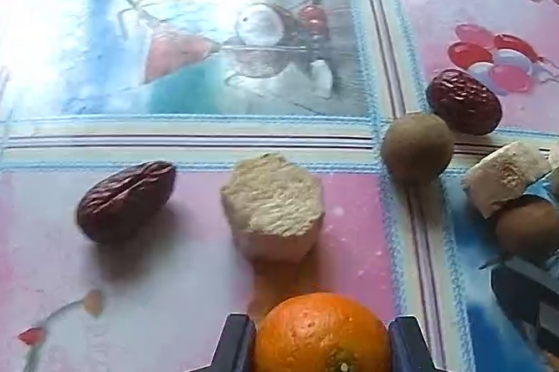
**If I put my fingers on the right side of the brown round fruit at x=458, y=96, from the camera's view, are they between the brown round fruit at x=458, y=96 and the beige crumbly chunk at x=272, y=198?
Options: yes | no**
no

**Suppose the photo is turned upside down. Does the brown round fruit at x=458, y=96 end up nearer the top than the beige crumbly chunk?
Options: yes | no**
no

**Shove the beige crumbly chunk toward the brown round fruit at x=458, y=96: does it go left or right in this picture?
Options: right | left**
right

**Using screen coordinates where y increases downward, is the dy needed to move a cursor from the brown round fruit at x=458, y=96 to the beige crumbly chunk negative or positive?
Options: positive | negative**
positive

